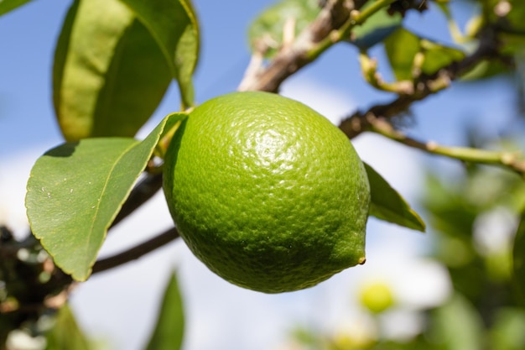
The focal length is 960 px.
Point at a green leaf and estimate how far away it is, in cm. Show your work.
Pixel: (83, 195)
Edges: (46, 249), (177, 113)
Size in pixels = sqrt((177 - 46)^2 + (249 - 113)^2) = 189 px
Actual size ≈ 4.8 cm
Depth = focal length * actual size / size in pixels = 960 * 4.8 / 189 = 24.4 cm
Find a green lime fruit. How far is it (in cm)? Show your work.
Pixel: (266, 192)
Edges: (182, 123), (361, 263)
Size in pixels = sqrt((361 - 182)^2 + (263 - 123)^2) = 227 px
Actual size ≈ 6.2 cm
Depth = focal length * actual size / size in pixels = 960 * 6.2 / 227 = 26.2 cm
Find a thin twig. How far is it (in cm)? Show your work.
Pixel: (136, 251)
Edges: (91, 272), (178, 232)
Size in pixels = sqrt((178 - 91)^2 + (272 - 232)^2) = 96 px
Actual size ≈ 3.2 cm
Depth = focal length * actual size / size in pixels = 960 * 3.2 / 96 = 32.0 cm
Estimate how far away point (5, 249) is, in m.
0.323
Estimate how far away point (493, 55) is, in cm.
35.9
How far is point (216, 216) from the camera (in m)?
0.258
